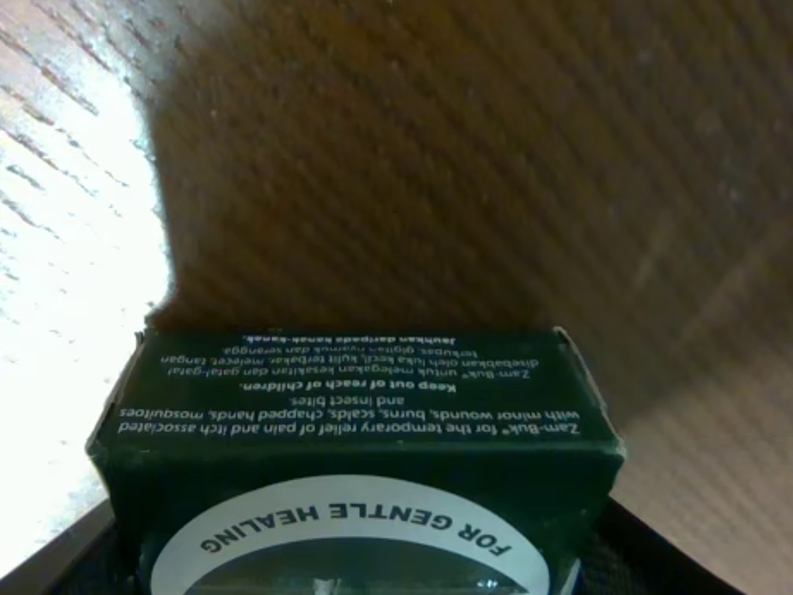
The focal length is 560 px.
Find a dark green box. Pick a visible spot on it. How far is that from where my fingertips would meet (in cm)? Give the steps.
Where the fingertips would meet: pixel (336, 501), depth ≈ 9.5 cm
Dark green box: pixel (355, 425), depth ≈ 6.6 cm
Ahead = object depth − fingertip depth = 6.6 − 9.5 = -2.9 cm
Right of the fingertips ≈ 0.3 cm
Down from the fingertips ≈ -1.9 cm
Distance = √(ahead² + right² + down²) = √((-2.9)² + 0.3² + (-1.9)²) = 3.5 cm
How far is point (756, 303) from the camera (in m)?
0.082
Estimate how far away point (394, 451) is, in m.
0.063
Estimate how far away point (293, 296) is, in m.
0.083
